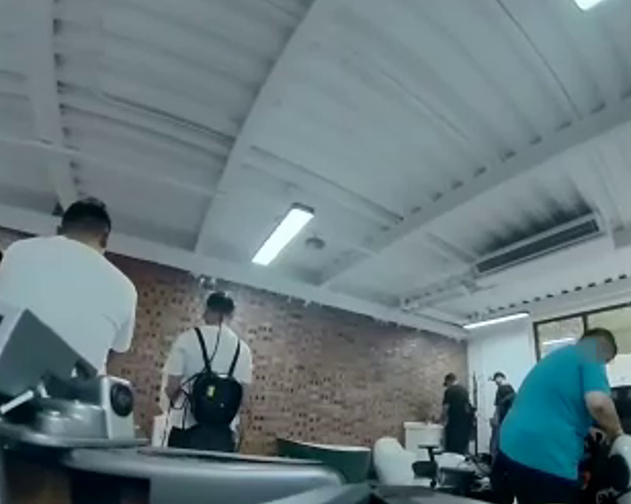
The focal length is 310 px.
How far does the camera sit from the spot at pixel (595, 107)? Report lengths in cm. 155.7
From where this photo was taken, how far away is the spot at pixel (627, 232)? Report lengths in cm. 238.2
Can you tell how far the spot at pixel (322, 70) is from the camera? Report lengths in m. 1.893
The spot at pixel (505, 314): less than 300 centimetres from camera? no
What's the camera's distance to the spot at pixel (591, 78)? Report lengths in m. 1.416
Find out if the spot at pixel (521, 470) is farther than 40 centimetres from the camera yes
